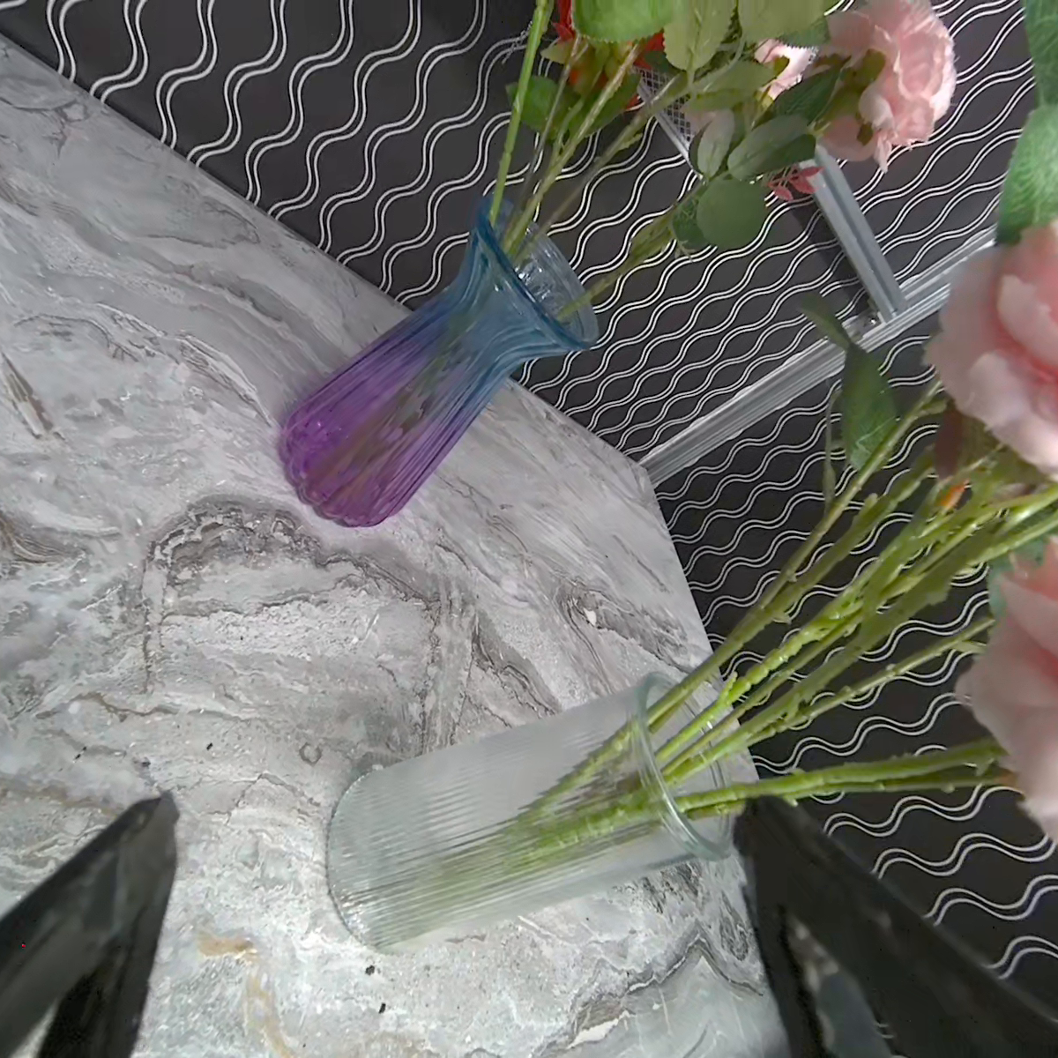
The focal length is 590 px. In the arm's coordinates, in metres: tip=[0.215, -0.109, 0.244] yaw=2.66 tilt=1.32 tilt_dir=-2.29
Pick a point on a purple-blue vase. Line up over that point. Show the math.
Purple-blue vase: pixel (368, 435)
Going straight down, the gripper lands at: (23, 991)
Gap right in the image ≈ 0.060 m
Gap up in the image ≈ 0.265 m
Image right, in the arm's axes = (cos(yaw), sin(yaw)) = (cos(2.66), sin(2.66)) = (-0.886, 0.463)
Image up, in the arm's axes = (-sin(yaw), cos(yaw)) = (-0.463, -0.886)
Move = gap right × image right + gap up × image up = 0.060 × (-0.886, 0.463) + 0.265 × (-0.463, -0.886) = (-0.176, -0.207) m
New position = tip + move = (0.215, -0.109) + (-0.176, -0.207) = (0.039, -0.316) m
Length of the move = √((-0.176)² + (-0.207)²) = 0.272 m
Lined up already (within 0.02 m)? 0.272 ≥ 0.02, so no
